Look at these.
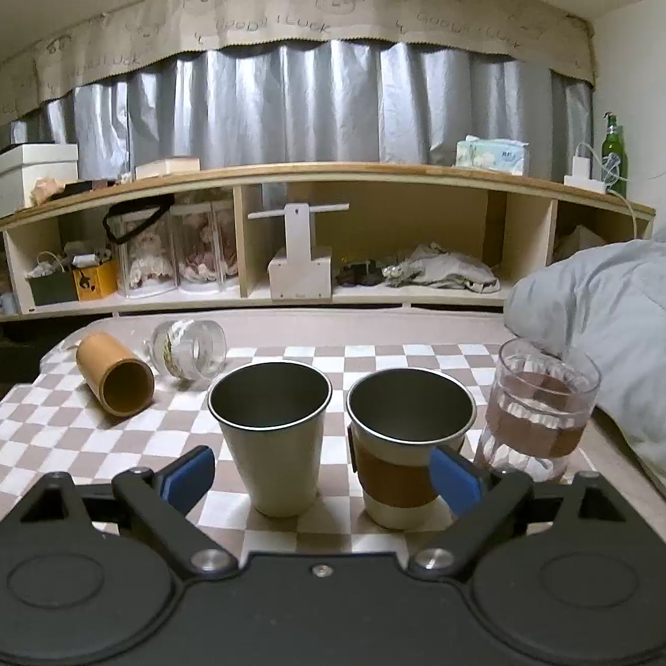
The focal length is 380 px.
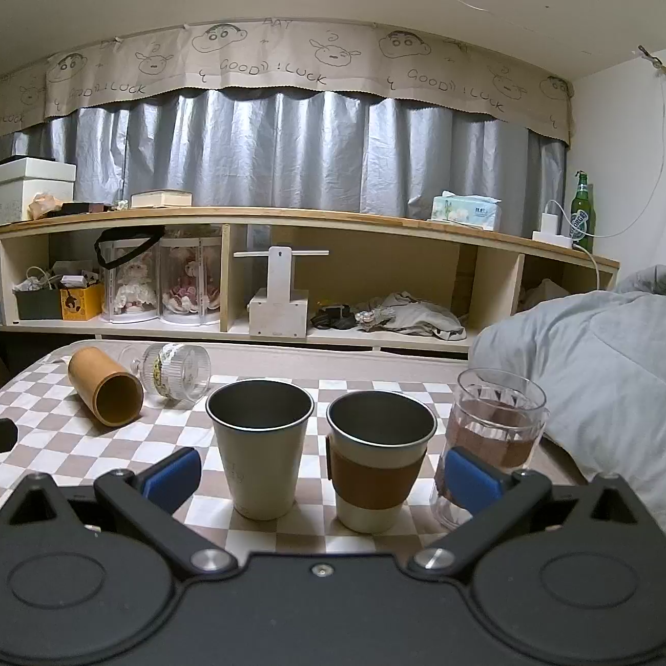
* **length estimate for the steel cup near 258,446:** 5 in.
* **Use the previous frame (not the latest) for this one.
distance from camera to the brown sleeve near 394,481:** 9 in.
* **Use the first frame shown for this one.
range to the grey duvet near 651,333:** 15 in.
